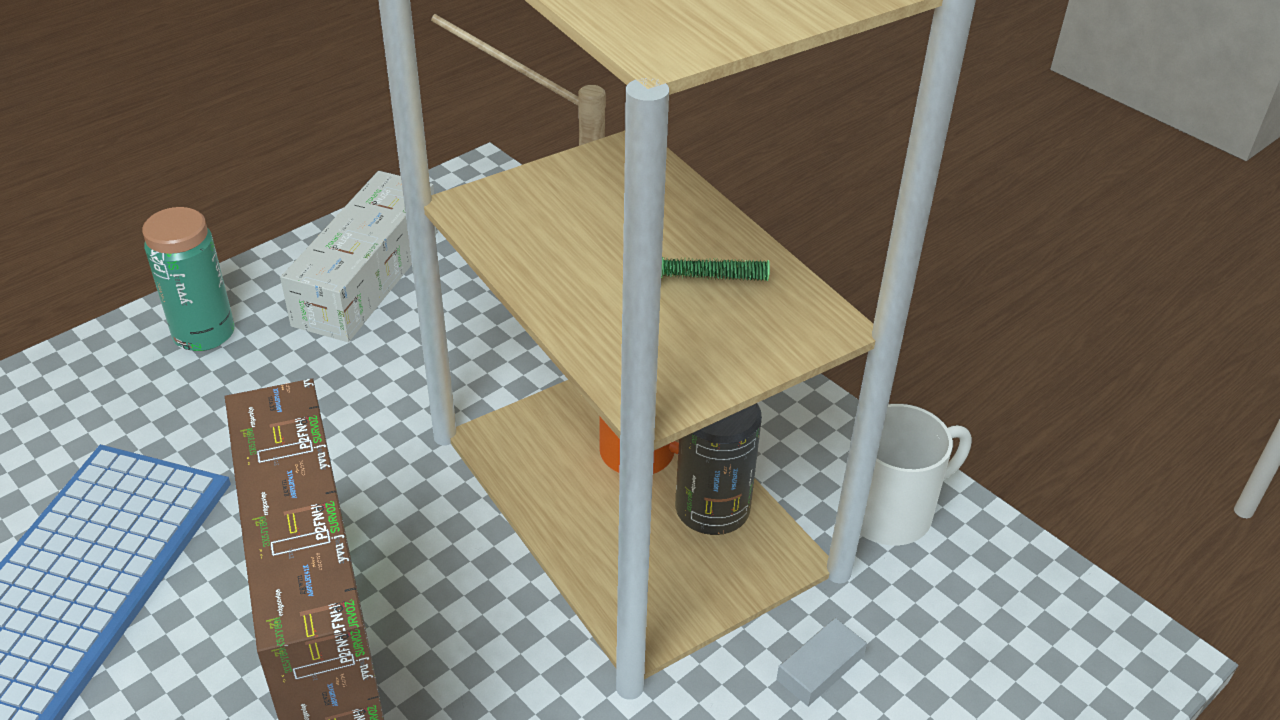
Q1. What's the camera depth reading for the block at x=821, y=661?
[A] 56 in
[B] 39 in
A1. B

Q2. Quick one: depth of the box at x=351, y=262?
[A] 50 in
[B] 16 in
[C] 29 in
[D] 87 in
A2. A

Q3. Quick one: depth of the bolt at x=717, y=269?
[A] 36 in
[B] 15 in
[C] 23 in
A3. A

Q4. Tell me the distance from the viewpoint to the spot at x=927, y=453.
[A] 22 in
[B] 44 in
[C] 31 in
[D] 62 in
A4. B

Q5. From where the camera stands, is the spot at x=416, y=291 or the spot at x=1076, y=219 closer?
[A] the spot at x=416, y=291
[B] the spot at x=1076, y=219
A5. A

Q6. Quick one: depth of the spot at x=793, y=483?
[A] 68 in
[B] 45 in
A6. B

